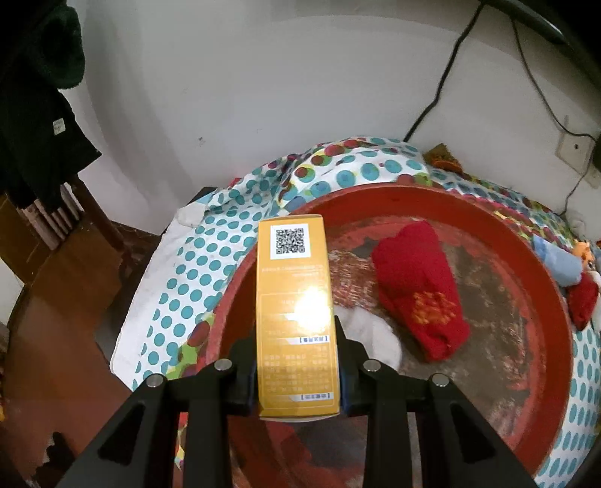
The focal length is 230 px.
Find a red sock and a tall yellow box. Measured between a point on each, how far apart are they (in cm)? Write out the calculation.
Red sock: pixel (416, 283), depth ~ 14.4 cm
Tall yellow box: pixel (297, 353), depth ~ 8.1 cm
Gap across the image ~ 8.5 cm
Depth gap = 14.4 - 8.1 = 6.3 cm
Total distance = sqrt(gap across the image**2 + depth gap**2) = sqrt(8.5**2 + 6.3**2) = 10.6 cm
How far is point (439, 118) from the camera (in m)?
0.258
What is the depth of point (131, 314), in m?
0.356
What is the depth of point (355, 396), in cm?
6.6
